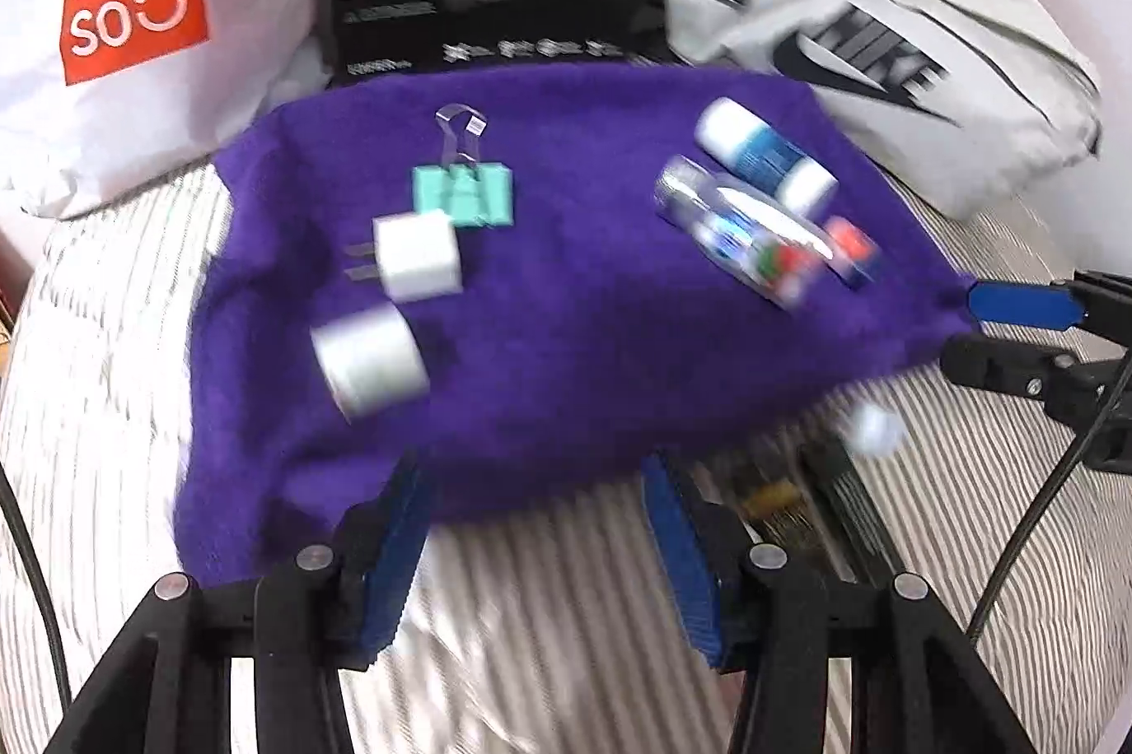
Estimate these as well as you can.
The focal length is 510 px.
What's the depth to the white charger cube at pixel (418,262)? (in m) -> 0.181 m.
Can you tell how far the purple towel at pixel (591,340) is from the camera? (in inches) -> 7.7 in.
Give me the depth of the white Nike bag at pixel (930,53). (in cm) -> 21.7 cm.
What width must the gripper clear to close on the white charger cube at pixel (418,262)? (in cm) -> 3.1 cm.
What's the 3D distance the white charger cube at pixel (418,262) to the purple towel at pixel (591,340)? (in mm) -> 72 mm.
